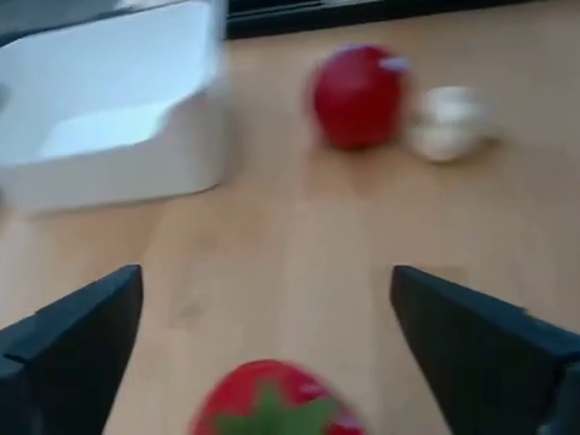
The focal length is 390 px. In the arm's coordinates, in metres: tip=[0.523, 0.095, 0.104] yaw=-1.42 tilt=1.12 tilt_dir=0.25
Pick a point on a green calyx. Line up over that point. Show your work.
Green calyx: at (277, 417)
Going straight down, the gripper lands at: (288, 358)
Offset right in the picture ~ -0.005 m
Offset up in the picture ~ -0.021 m
Picture right, in the arm's axes = (cos(yaw), sin(yaw)) = (cos(-1.42), sin(-1.42)) = (0.150, -0.989)
Picture up, in the arm's axes = (-sin(yaw), cos(yaw)) = (0.989, 0.150)
Move = offset right * picture right + offset up * picture up = -0.005 * (0.150, -0.989) + (-0.021) * (0.989, 0.150) = (-0.022, 0.002) m
Goal = tip + move = (0.523, 0.095) + (-0.022, 0.002) = (0.501, 0.097) m
Length of the move = sqrt((-0.022)**2 + 0.002**2) = 0.022 m
Lined up before the move (within 0.02 m)? 0.022 >= 0.02, so no
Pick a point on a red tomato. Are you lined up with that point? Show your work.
Red tomato: at (358, 80)
Going straight down, the gripper lands at: (288, 358)
Offset right in the picture ~ 0.062 m
Offset up in the picture ~ 0.178 m
Picture right, in the arm's axes = (cos(yaw), sin(yaw)) = (cos(-1.42), sin(-1.42)) = (0.150, -0.989)
Picture up, in the arm's axes = (-sin(yaw), cos(yaw)) = (0.989, 0.150)
Move = offset right * picture right + offset up * picture up = 0.062 * (0.150, -0.989) + 0.178 * (0.989, 0.150) = (0.185, -0.035) m
Goal = tip + move = (0.523, 0.095) + (0.185, -0.035) = (0.708, 0.060) m
Length of the move = sqrt(0.185**2 + (-0.035)**2) = 0.188 m
Lined up (within 0.02 m)? 0.188 >= 0.02, so no
